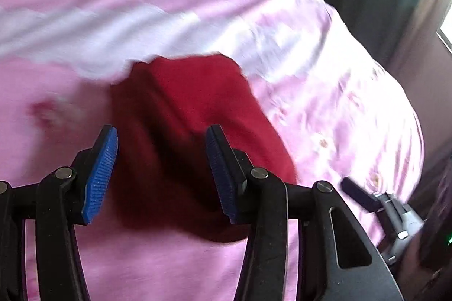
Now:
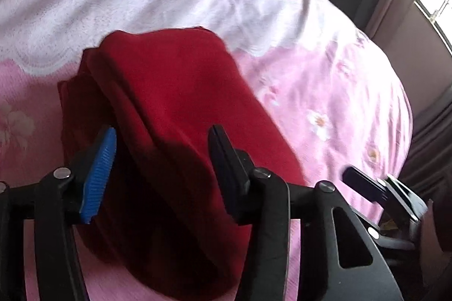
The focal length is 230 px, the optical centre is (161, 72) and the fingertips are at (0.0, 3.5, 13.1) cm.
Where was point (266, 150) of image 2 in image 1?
[269, 159]
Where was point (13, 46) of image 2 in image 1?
[71, 53]
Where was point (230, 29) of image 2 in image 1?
[250, 57]
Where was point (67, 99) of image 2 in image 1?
[114, 98]
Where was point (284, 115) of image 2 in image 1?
[290, 134]
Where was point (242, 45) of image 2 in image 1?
[259, 72]
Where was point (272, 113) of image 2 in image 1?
[279, 131]
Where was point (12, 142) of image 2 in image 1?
[64, 125]
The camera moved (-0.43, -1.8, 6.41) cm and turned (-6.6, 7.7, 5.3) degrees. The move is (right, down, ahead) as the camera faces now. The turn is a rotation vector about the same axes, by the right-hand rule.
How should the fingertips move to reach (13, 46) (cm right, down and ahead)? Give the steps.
In image 1: (71, 53)
Lens distortion: too large to triangulate
Estimated depth ≈ 20.4 cm
Right of the camera ≈ -15.6 cm
Down from the camera ≈ -2.7 cm
From the fingertips = (right, down, depth) - fingertips = (-15.6, -2.7, 20.4) - (0.0, 3.5, 13.1) = (-15.6, -6.2, 7.3) cm
If I closed now, would that point be between the fingertips? no
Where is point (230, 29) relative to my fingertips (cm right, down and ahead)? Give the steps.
In image 1: (250, 57)
Lens distortion: too large to triangulate
Estimated depth ≈ 33.6 cm
Right of the camera ≈ 10.6 cm
Down from the camera ≈ -6.5 cm
From the fingertips = (right, down, depth) - fingertips = (10.6, -6.5, 33.6) - (0.0, 3.5, 13.1) = (10.6, -10.0, 20.5) cm
If I closed now, would that point be between the fingertips? no
